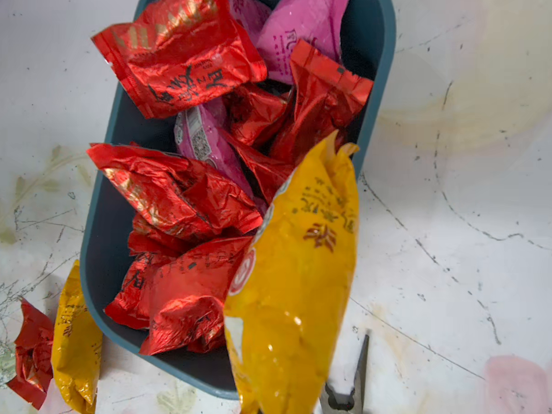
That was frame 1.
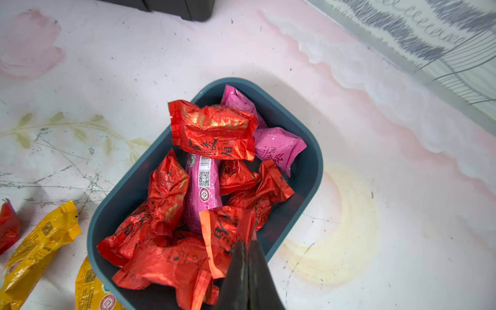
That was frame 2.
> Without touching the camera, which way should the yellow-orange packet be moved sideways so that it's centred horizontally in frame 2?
right
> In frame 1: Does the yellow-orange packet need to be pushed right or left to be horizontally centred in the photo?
right
